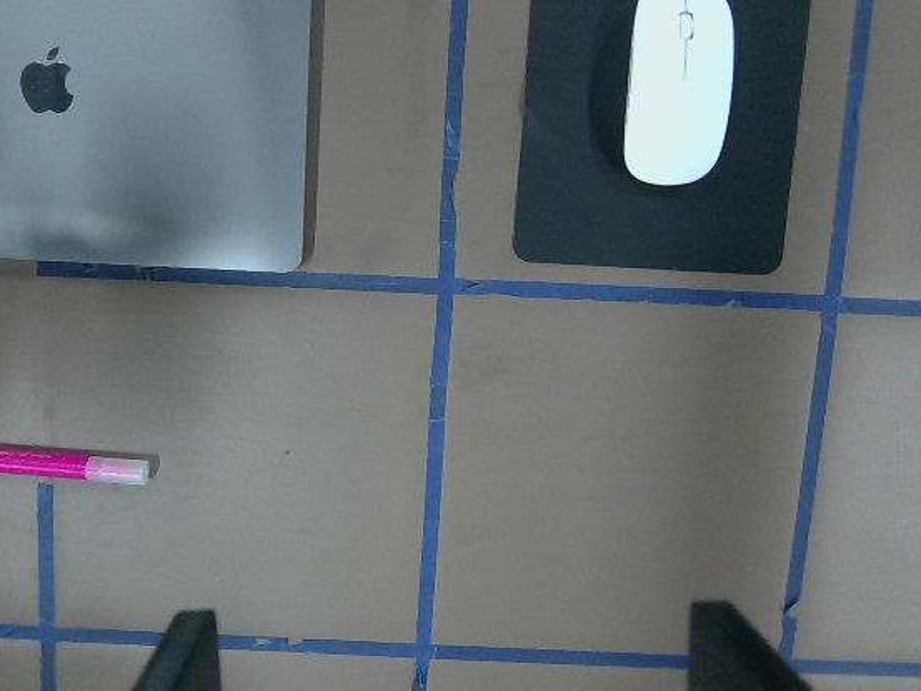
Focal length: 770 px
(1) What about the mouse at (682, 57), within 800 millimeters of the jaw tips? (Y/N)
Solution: Y
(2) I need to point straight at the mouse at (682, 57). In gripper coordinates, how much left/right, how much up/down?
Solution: right by 151 millimeters and up by 188 millimeters
